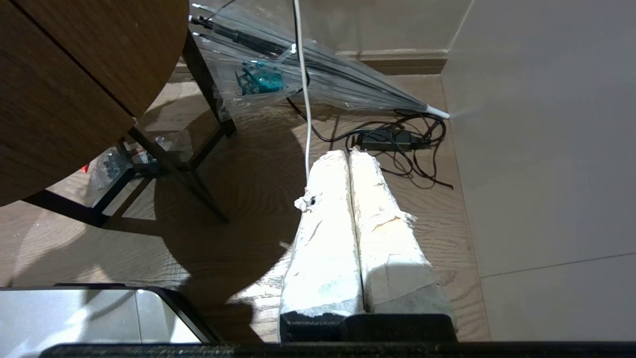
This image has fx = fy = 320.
the black power adapter at pixel (387, 140) camera range:
75 centimeters
range to the surface at (107, 91):
25 centimeters
depth at the surface at (576, 161):
39 centimeters
lens-to-surface at (207, 106) distance:
80 centimeters
